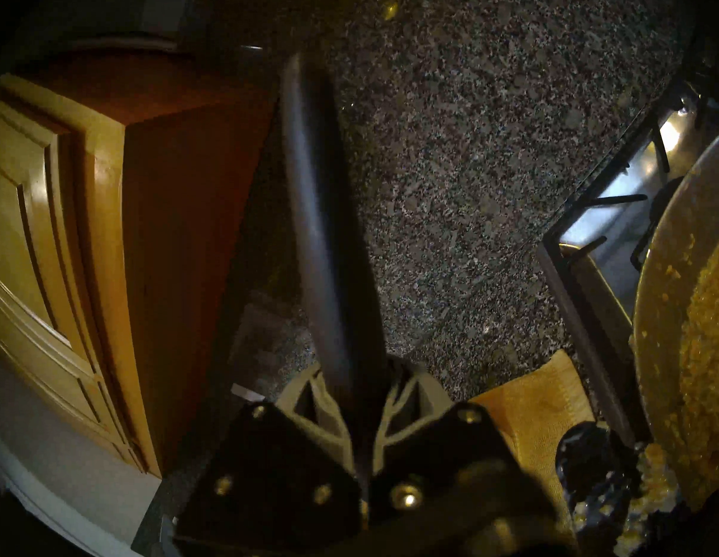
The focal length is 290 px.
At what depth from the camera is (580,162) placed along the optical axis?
0.374m

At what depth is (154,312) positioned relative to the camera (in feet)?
1.225

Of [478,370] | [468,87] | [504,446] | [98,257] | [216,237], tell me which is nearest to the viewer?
[504,446]

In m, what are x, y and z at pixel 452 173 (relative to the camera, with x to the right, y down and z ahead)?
(0.139, -0.158, 0.422)

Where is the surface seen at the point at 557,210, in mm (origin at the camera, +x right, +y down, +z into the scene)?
(312, -106, 423)

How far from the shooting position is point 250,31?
0.346 meters

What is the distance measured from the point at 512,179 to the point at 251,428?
46.4 cm

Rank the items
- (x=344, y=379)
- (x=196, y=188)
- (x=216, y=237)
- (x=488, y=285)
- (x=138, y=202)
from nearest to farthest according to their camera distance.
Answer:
(x=344, y=379)
(x=138, y=202)
(x=196, y=188)
(x=216, y=237)
(x=488, y=285)

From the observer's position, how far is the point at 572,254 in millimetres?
318

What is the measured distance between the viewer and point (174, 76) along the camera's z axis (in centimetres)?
27.8

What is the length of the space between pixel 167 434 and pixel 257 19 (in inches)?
38.99

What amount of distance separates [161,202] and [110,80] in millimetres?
131

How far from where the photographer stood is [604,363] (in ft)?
0.744

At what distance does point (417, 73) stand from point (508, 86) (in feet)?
0.398

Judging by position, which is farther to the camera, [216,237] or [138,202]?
[216,237]

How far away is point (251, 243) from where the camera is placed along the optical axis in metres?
0.565

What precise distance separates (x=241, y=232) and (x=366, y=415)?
53.5cm

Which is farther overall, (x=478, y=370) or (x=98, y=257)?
(x=478, y=370)

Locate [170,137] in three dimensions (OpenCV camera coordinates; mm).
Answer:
(-167, -124, 231)

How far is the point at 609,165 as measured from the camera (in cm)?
30.8

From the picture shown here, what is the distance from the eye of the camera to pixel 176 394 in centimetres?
66.6

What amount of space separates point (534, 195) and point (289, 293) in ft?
1.631

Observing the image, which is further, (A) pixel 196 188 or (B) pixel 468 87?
(B) pixel 468 87
